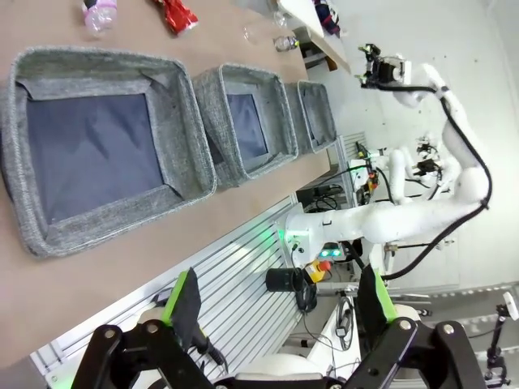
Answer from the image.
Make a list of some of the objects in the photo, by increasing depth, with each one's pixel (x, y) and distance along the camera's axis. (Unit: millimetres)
gray fabric storage bin: [99, 145]; 360 mm
gray fabric storage bin: [245, 110]; 684 mm
clear plastic bottle: [282, 44]; 895 mm
black cylindrical cup: [279, 279]; 930 mm
gray fabric storage bin: [315, 127]; 1047 mm

